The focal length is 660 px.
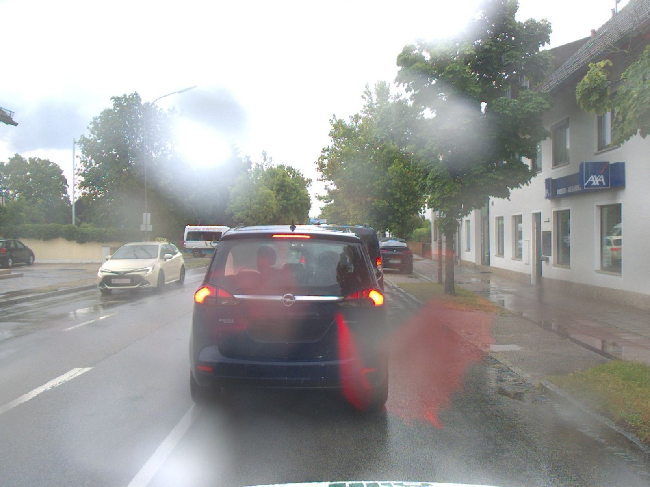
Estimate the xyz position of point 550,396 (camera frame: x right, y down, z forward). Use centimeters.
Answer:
(232, 150, 668)

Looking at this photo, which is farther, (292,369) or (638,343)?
(638,343)

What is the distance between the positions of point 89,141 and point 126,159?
11.6 ft

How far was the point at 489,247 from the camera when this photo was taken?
3116 cm

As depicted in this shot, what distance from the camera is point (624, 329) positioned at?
36.2ft

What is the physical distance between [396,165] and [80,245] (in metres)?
19.6

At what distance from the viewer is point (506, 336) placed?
34.8 ft

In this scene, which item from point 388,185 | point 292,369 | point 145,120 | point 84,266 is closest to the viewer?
point 292,369

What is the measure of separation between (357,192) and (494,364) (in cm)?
3691

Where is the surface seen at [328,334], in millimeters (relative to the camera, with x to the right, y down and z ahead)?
(29, 704, 5350)

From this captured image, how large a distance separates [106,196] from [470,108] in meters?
34.0

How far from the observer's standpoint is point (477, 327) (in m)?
11.7

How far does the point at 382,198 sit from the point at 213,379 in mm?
38126

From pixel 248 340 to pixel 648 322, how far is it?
952 centimetres

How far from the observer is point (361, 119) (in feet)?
151

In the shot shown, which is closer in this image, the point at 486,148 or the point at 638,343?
the point at 638,343

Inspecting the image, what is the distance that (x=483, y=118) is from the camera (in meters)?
16.3

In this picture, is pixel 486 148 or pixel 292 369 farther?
pixel 486 148

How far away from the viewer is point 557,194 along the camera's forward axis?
19532 millimetres

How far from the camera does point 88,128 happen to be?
45230 millimetres

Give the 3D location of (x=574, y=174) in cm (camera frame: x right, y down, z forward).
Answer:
(696, -183, 1810)

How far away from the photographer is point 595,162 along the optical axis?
49.2ft

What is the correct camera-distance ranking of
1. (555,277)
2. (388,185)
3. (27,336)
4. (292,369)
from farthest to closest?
1. (388,185)
2. (555,277)
3. (27,336)
4. (292,369)
